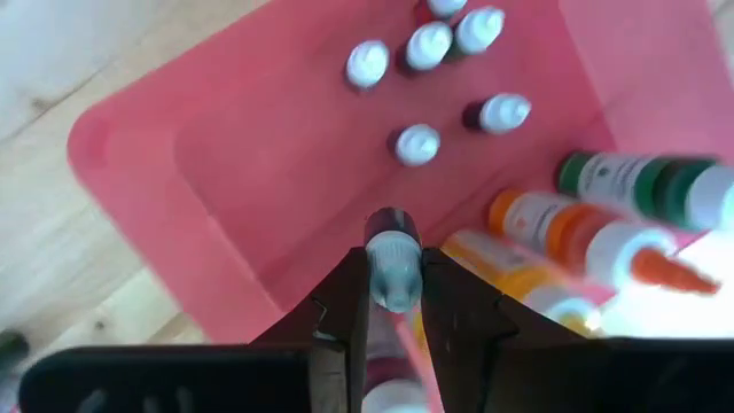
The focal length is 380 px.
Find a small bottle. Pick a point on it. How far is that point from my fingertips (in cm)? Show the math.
Where the fingertips would meet: pixel (401, 268), depth ≈ 10.9 cm
Small bottle: pixel (493, 116), depth ≈ 18.2 cm
Ahead = object depth − fingertip depth = 18.2 − 10.9 = 7.3 cm
Right of the fingertips ≈ 5.2 cm
Down from the fingertips ≈ -6.2 cm
Total distance = √(ahead² + right² + down²) = √(7.3² + 5.2² + (-6.2)²) = 10.9 cm
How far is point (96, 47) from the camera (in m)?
0.182
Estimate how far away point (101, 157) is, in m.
0.139
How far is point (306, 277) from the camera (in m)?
0.220
